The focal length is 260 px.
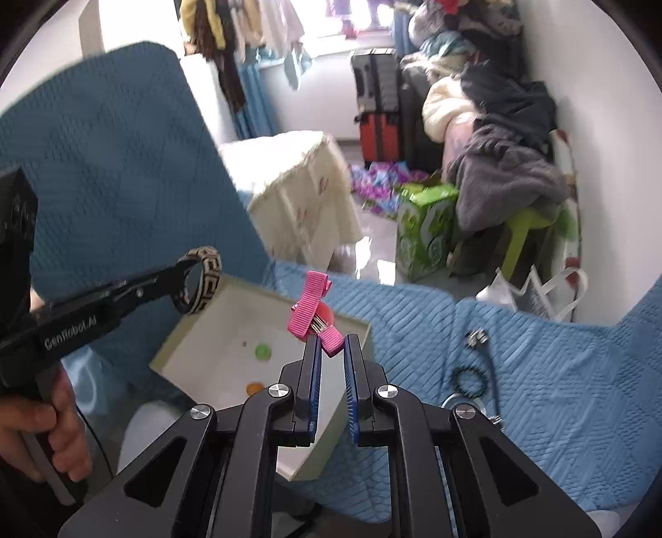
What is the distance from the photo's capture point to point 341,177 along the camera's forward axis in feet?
2.58

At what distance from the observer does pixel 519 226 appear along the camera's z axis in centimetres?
51.3

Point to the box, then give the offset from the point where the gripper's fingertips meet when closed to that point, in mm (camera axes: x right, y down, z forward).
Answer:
(195,326), offset (-199, 38, 205)

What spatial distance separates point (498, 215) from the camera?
1.745 ft

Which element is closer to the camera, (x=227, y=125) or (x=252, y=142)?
(x=252, y=142)

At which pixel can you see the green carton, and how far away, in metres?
(425, 232), 0.788 metres

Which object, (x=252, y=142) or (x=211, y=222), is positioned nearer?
(x=211, y=222)

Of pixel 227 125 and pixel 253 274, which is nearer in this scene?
pixel 253 274

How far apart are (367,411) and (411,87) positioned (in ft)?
4.98

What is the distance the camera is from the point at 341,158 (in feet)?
2.58

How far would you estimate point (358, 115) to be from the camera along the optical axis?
1.35m

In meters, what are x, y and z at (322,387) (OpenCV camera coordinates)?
(-0.010, 0.153, 0.327)

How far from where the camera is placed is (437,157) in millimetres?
1221

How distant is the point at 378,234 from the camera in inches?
46.71

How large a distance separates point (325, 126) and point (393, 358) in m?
2.33

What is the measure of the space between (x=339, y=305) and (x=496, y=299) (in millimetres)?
382

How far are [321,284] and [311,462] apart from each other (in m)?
0.18

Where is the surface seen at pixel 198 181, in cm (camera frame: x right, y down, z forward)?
(-19.9, -14.5, 33.1)

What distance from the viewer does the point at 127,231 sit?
247mm
